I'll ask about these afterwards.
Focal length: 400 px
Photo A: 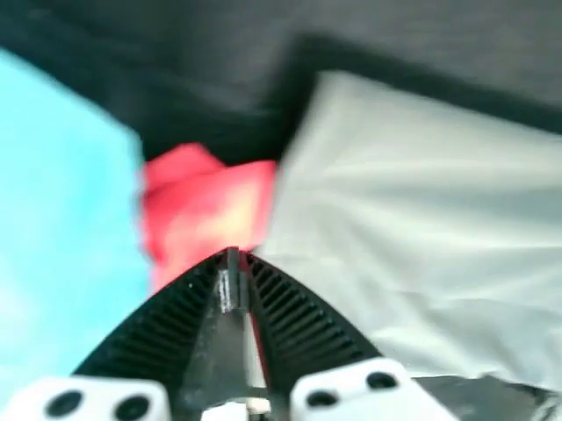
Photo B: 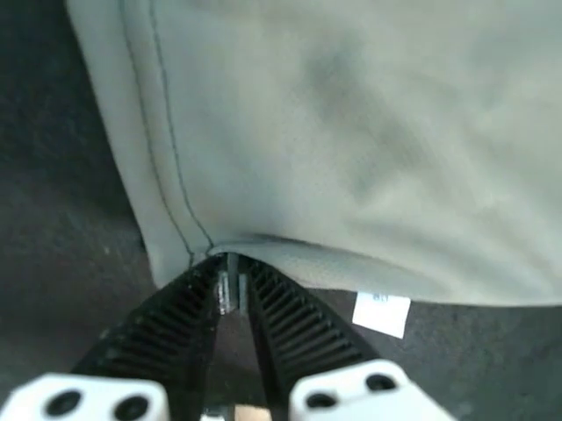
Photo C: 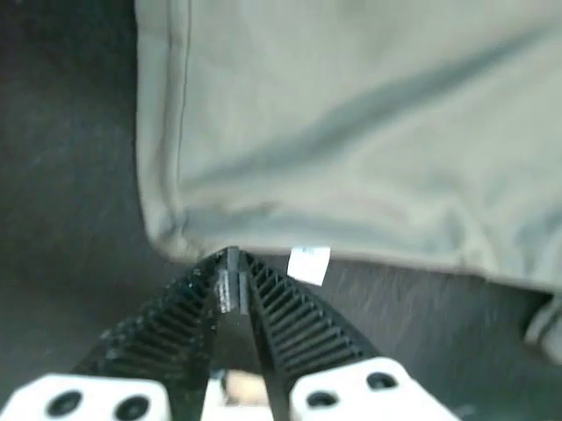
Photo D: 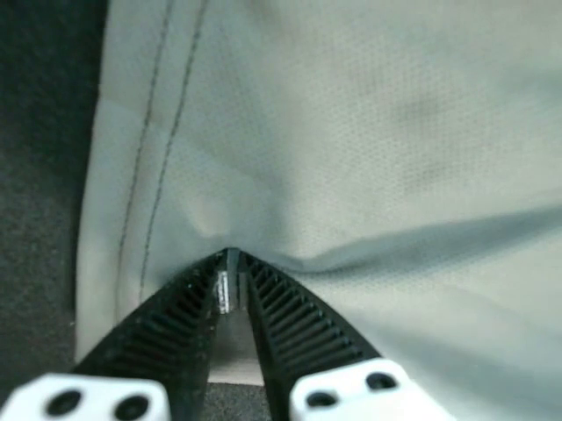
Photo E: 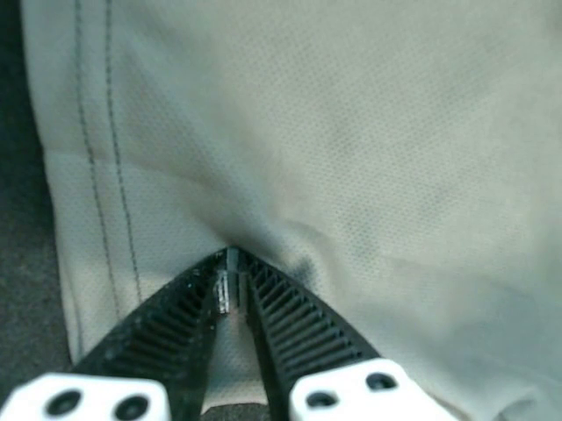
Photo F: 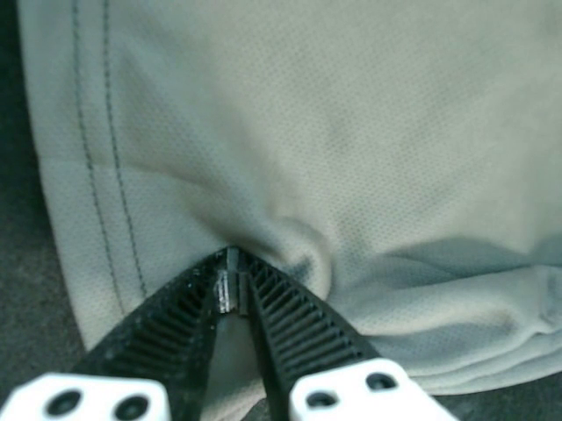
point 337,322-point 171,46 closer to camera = Point 337,322
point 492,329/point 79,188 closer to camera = Point 79,188
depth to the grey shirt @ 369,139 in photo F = 12.8 cm
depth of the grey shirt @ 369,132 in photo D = 12.6 cm
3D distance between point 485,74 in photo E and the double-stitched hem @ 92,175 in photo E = 13.1 cm
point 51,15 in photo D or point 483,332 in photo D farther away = Point 483,332 in photo D
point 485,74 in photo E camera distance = 13.4 cm
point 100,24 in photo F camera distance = 11.1 cm
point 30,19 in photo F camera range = 11.1 cm
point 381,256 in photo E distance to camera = 13.6 cm
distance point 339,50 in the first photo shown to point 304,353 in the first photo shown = 10.5 cm
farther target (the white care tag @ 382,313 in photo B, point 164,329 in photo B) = The white care tag @ 382,313 in photo B
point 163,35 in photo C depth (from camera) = 17.7 cm
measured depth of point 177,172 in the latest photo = 12.0 cm
